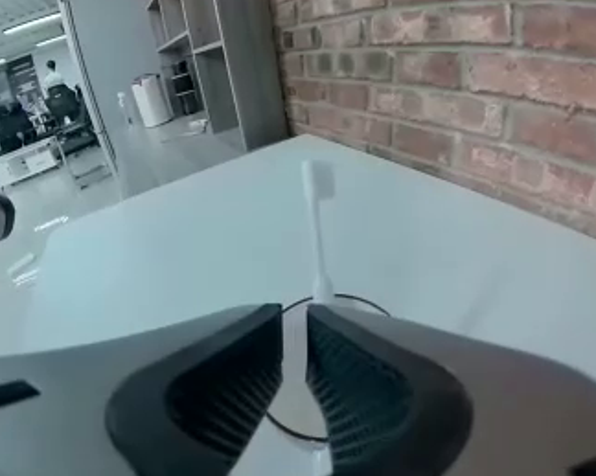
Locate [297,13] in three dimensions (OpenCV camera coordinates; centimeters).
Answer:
(0.1, -45.4, 45.4)

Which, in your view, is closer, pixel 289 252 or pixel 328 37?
pixel 289 252

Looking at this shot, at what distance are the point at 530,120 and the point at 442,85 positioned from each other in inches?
4.93

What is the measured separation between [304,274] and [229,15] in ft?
1.820

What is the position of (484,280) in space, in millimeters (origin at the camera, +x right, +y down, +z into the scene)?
(185, 49, 258)

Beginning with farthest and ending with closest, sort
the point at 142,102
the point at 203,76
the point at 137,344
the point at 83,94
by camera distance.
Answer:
the point at 83,94
the point at 142,102
the point at 203,76
the point at 137,344

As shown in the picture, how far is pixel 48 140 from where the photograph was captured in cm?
271.8

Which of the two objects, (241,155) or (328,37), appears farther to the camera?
(241,155)

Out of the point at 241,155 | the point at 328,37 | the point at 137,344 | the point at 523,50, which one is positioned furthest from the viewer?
the point at 241,155

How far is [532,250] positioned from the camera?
0.266 meters

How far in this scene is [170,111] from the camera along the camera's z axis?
108.5cm

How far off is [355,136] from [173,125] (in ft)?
2.723

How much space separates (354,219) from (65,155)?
353.8cm

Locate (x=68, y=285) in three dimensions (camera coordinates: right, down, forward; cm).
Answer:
(-30.8, 7.9, 32.3)

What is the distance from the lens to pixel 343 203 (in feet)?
1.312

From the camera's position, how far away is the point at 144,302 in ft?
0.979

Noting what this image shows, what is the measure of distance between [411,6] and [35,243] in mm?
2857

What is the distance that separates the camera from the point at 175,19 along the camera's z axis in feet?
2.495

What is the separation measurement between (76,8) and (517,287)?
6.435ft

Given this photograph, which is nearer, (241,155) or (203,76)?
(241,155)

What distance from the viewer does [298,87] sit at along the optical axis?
1.895 feet

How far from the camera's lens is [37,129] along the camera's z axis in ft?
9.418

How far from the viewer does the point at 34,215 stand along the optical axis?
87.02 inches
